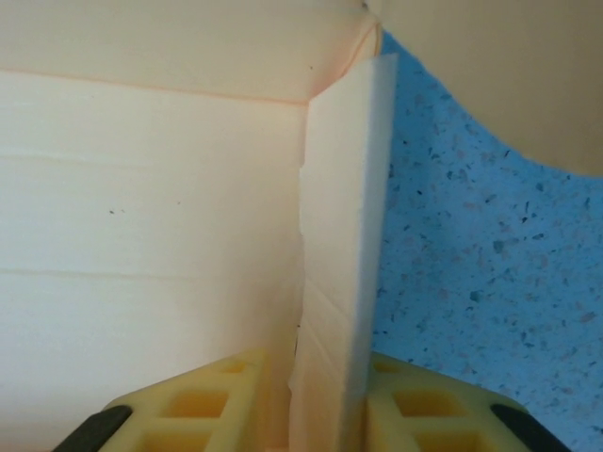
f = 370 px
the point at (x=78, y=43) observed depth (m): 0.08
Euclidean the point at (x=201, y=184)–the point at (x=517, y=109) (m): 0.09
closer one (the point at (x=374, y=395), the point at (x=201, y=184)): point at (x=374, y=395)
depth offset the point at (x=484, y=266) relative to the point at (x=368, y=377) (m): 0.04
the point at (x=365, y=46) range from camera (m): 0.09
the point at (x=517, y=109) depth value (m): 0.11
